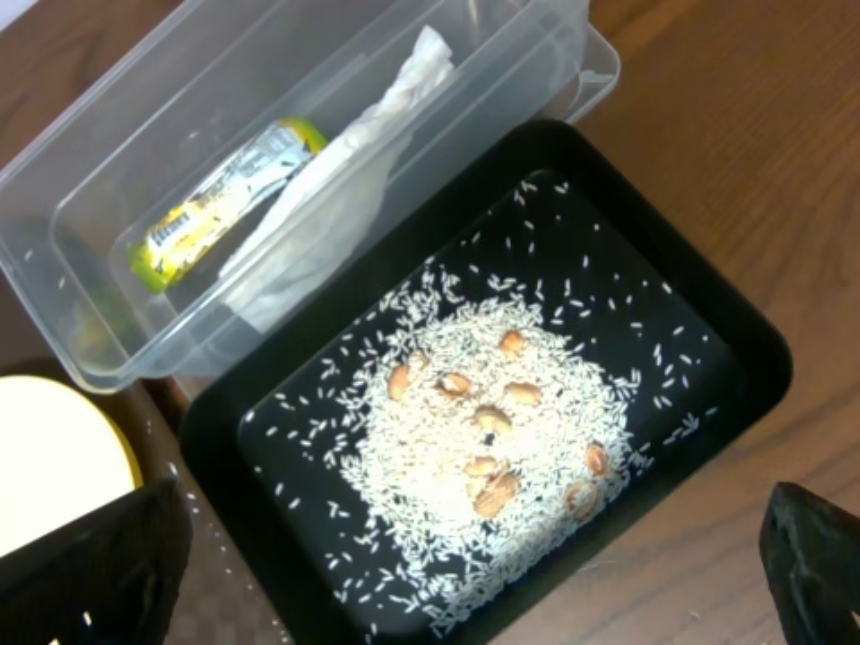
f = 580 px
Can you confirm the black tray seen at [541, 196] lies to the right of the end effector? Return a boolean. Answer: True
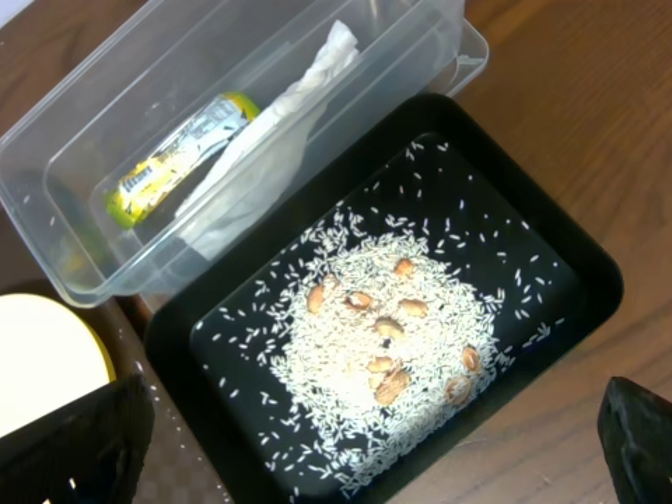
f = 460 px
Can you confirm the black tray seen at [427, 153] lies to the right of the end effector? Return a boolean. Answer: True
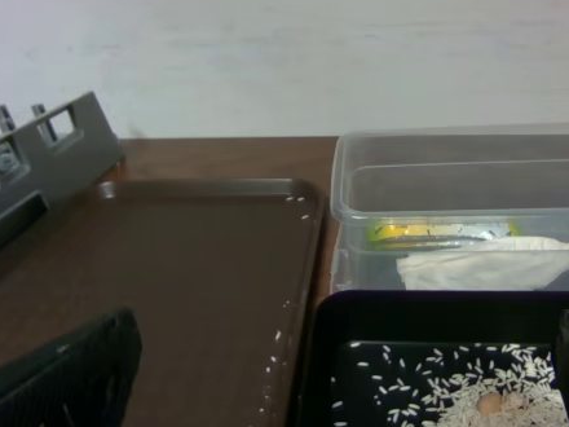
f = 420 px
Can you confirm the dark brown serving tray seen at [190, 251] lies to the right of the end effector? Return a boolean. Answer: False
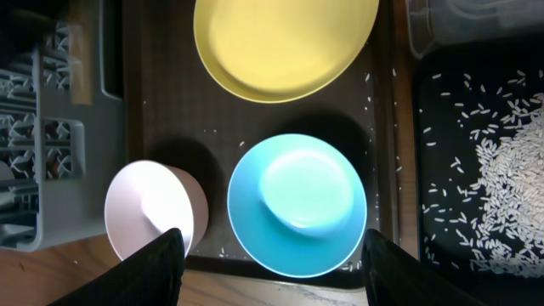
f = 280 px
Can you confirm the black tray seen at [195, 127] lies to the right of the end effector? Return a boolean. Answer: False
